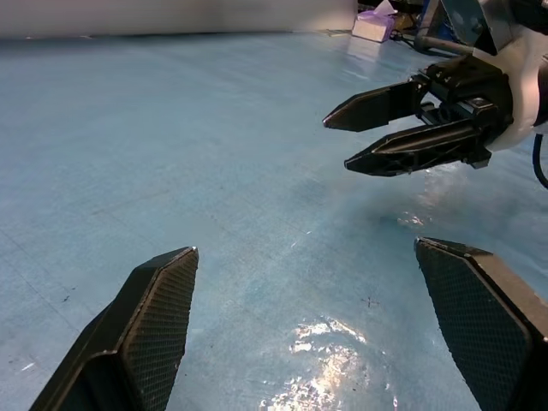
From this vantage point, how far off is the surface at (146, 60)?
[1] 441 millimeters [2] 257 millimeters [3] 150 millimeters [4] 756 millimeters
-> 1
What's the depth of the surface at (438, 139) in this frame?
[1] 116 millimeters [2] 70 millimeters [3] 191 millimeters [4] 43 millimeters
-> 3
Tell me by how much the surface at (227, 84) is farther from the camera than the surface at (149, 267).
[1] 706 millimeters [2] 326 millimeters [3] 3304 millimeters [4] 1528 millimeters
-> 2
Need depth of the surface at (134, 397) from the camera.
[1] 31 millimeters [2] 65 millimeters [3] 136 millimeters
-> 2
